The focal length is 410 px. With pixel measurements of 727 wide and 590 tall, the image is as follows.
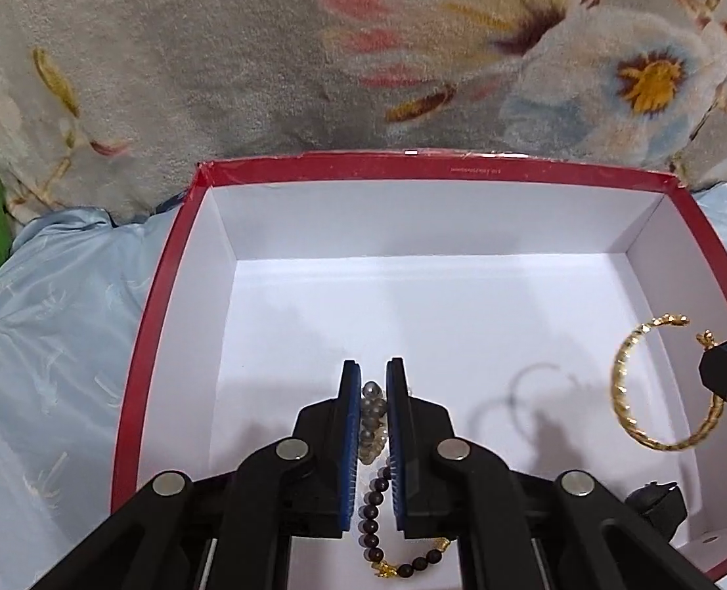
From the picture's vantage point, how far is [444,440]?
82 millimetres

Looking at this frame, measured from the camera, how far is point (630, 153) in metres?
0.302

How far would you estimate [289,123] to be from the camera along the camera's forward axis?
0.291 metres

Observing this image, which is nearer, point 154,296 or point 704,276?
point 154,296

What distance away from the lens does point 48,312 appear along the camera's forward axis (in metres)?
0.262

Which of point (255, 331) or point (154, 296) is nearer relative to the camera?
point (154, 296)

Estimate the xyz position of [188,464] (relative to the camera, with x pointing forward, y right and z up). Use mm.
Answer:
(180, -88, -87)

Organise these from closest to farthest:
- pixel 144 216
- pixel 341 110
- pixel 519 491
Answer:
pixel 519 491
pixel 341 110
pixel 144 216

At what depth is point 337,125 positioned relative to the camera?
0.292 metres

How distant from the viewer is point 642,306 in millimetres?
264

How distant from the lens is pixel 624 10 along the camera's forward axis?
18.6cm

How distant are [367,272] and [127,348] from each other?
181 millimetres

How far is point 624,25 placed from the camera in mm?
197

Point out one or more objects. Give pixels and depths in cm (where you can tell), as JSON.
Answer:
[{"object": "gold twisted open bangle", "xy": [620, 392]}, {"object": "grey floral blanket", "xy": [373, 4], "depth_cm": 20.2}, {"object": "pearl bead strand", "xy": [371, 418]}]

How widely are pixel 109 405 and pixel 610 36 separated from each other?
0.437 metres

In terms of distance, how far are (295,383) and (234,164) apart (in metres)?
0.132

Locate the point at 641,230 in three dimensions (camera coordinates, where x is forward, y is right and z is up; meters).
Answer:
(0.265, 0.222, 0.048)

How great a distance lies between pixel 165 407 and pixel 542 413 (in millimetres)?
208
